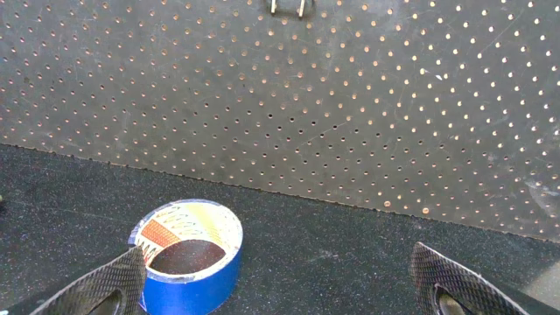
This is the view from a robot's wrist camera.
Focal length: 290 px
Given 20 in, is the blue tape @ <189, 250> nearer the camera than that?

Yes.

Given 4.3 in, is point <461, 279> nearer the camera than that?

Yes.

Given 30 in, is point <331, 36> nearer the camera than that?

Yes.

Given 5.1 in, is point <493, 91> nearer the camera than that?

No.

